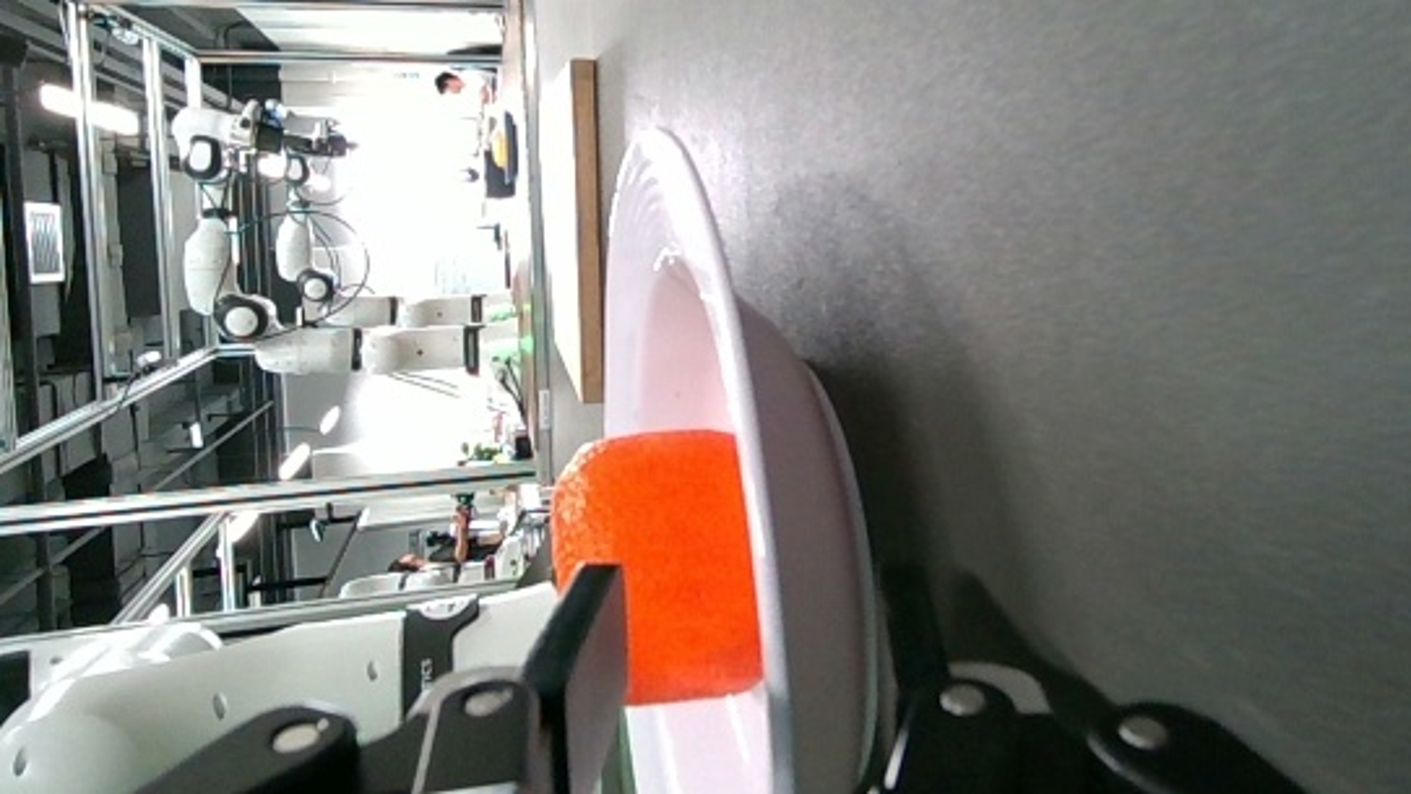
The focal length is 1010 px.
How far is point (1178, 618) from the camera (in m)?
0.11
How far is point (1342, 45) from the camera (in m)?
0.09
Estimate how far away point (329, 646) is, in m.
0.72
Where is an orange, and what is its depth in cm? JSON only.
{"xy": [667, 563], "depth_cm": 20.0}
